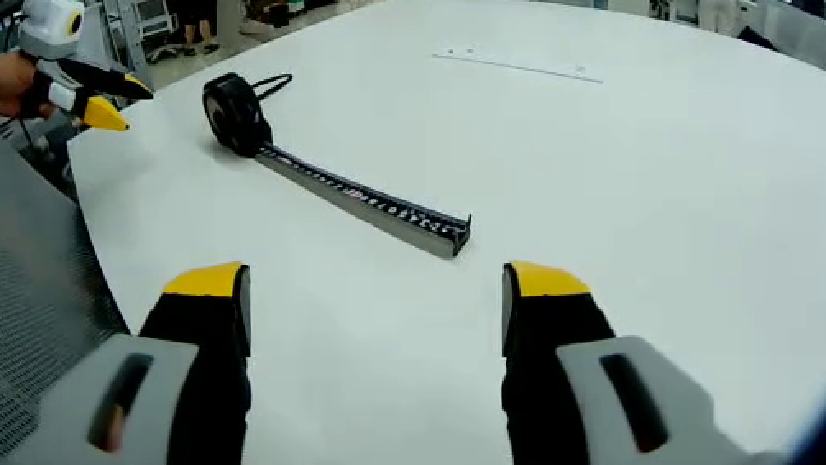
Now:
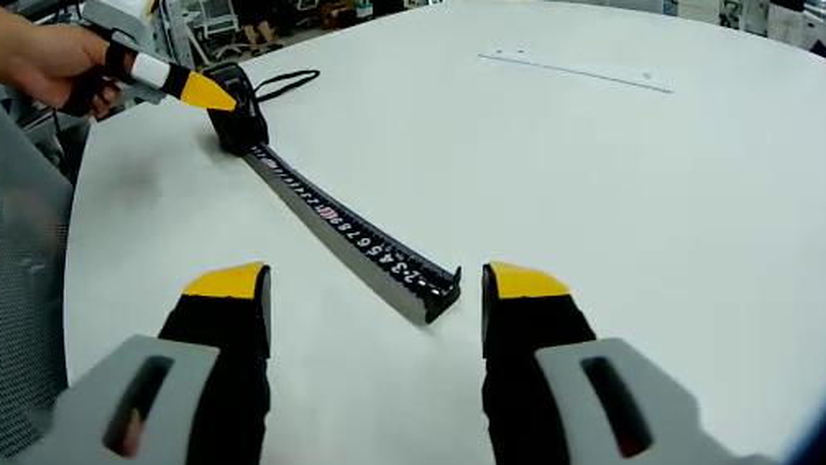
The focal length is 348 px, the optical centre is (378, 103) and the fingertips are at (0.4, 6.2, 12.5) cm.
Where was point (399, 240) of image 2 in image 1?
[419, 204]
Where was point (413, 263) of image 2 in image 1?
[433, 218]
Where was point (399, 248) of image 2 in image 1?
[420, 210]
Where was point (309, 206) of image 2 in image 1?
[336, 190]
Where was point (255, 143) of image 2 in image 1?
[262, 144]
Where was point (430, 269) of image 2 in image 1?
[447, 220]
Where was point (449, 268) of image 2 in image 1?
[461, 217]
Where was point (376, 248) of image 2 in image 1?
[403, 213]
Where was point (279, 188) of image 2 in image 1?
[300, 180]
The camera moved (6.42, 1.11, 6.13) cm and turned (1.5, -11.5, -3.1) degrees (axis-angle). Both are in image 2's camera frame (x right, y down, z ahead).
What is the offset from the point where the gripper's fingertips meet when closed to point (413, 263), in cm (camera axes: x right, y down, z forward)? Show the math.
In image 1: (433, 218)
Lens distortion: small
Without the rotation = (433, 218) rotated by (-1.5, 11.5, 3.1) degrees = (502, 240)
Disparity in x = 502 − 413 = 89 px
Pixels from centre = 502 − 378 = 124 px
Depth = (focal length × move right − pixels from centre × move ahead) / disparity = (348 × 6.42 − 124 × 6.13) / 89 = (2234.16 − 760.12) / 89 = 1474.04 / 89 = 16.6 cm
Right of the camera ≈ 1.8 cm
Down from the camera ≈ 8.4 cm
From the fingertips = (right, down, depth) − fingertips = (1.8, 8.4, 16.6) − (0.4, 6.2, 12.5) = (1.4, 2.2, 4.1) cm
Between the fingers? no
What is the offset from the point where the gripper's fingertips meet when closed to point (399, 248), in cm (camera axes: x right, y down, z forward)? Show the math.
In image 1: (420, 210)
Lens distortion: small
Without the rotation = (420, 210) rotated by (-1.5, 11.5, 3.1) degrees = (488, 229)
Disparity in x = 488 − 399 = 89 px
Pixels from centre = 488 − 378 = 110 px
Depth = (focal length × move right − pixels from centre × move ahead) / disparity = (348 × 6.42 − 110 × 6.13) / 89 = (2234.16 − 674.3) / 89 = 1559.86 / 89 = 17.5 cm
Right of the camera ≈ 1.1 cm
Down from the camera ≈ 7.8 cm
From the fingertips = (right, down, depth) − fingertips = (1.1, 7.8, 17.5) − (0.4, 6.2, 12.5) = (0.7, 1.6, 5.0) cm
Between the fingers? no
